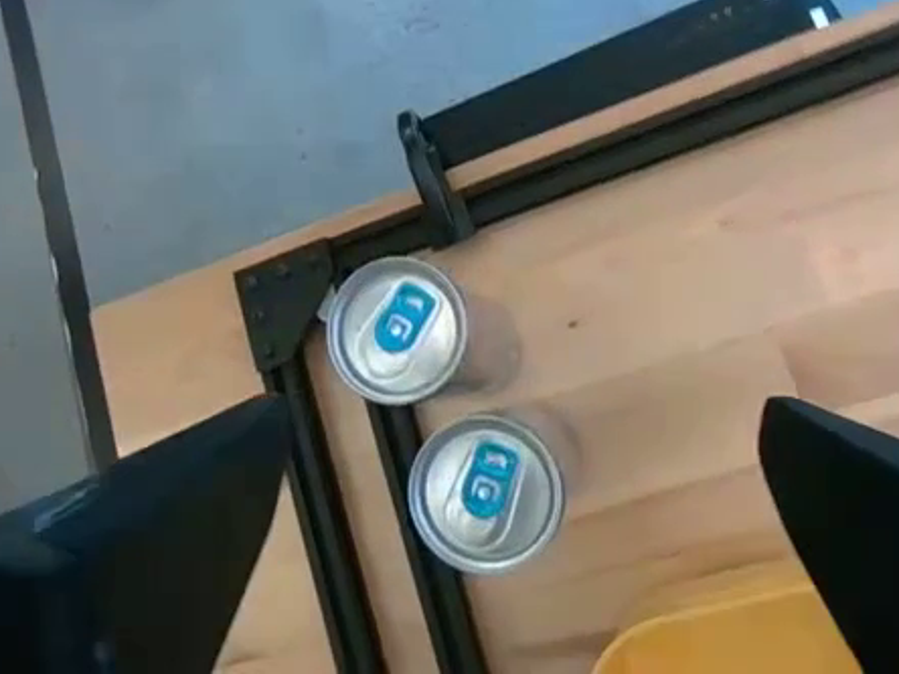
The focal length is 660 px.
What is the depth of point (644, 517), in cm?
33.6
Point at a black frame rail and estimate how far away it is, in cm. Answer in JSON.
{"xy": [284, 286], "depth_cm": 37.3}
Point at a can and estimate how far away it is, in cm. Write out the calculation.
Pixel: (420, 337)
Endpoints: (406, 258), (431, 395)
Size in the image = sqrt((431 - 406)^2 + (395 - 258)^2) = 139 px
Actual size: about 5.0 cm
Distance = focal length * actual size / size in the image = 660 * 5.0 / 139 = 23.7 cm
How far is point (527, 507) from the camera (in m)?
0.222
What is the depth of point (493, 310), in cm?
36.5
